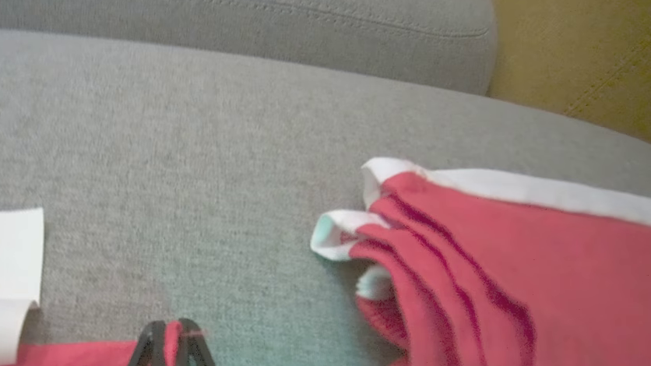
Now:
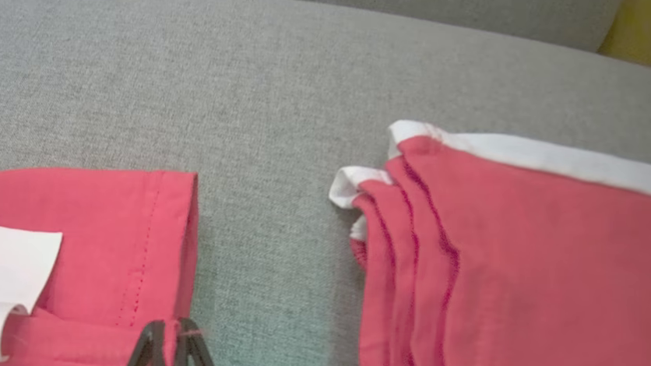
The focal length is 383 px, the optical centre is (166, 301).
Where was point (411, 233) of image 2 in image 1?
[454, 287]
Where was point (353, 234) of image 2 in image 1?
[361, 292]
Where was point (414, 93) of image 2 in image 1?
[366, 135]
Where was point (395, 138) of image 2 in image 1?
[377, 177]
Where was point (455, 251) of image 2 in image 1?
[519, 307]
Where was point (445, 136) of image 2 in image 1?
[427, 173]
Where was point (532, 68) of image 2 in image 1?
[460, 111]
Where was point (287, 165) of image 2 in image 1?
[255, 214]
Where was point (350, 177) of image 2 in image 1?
[339, 223]
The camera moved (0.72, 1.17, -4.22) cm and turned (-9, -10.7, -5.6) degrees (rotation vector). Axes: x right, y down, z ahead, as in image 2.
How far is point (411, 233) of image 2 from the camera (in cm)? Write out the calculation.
In image 1: (454, 287)
Lens distortion: small
With the camera's turn undone = (454, 287) rotated by (9, 10.7, 5.6) degrees = (595, 256)
Parallax in x = 595 − 411 = 184 px
Pixels from centre = 595 − 166 = 429 px
Depth = (focal length × move right − pixels from centre × move ahead) ÷ parallax = (383 × 0.72 − 429 × (-4.22)) ÷ 184 = (275.76 − (-1810.38)) ÷ 184 = 2086.14 ÷ 184 = 11.3 cm
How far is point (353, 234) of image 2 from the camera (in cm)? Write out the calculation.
In image 1: (361, 292)
Lens distortion: small
With the camera's turn undone = (361, 292) rotated by (9, 10.7, 5.6) degrees = (468, 252)
Parallax in x = 468 − 353 = 115 px
Pixels from centre = 468 − 166 = 302 px
Depth = (focal length × move right − pixels from centre × move ahead) ÷ parallax = (383 × 0.72 − 302 × (-4.22)) ÷ 115 = (275.76 − (-1274.44)) ÷ 115 = 1550.2 ÷ 115 = 13.5 cm
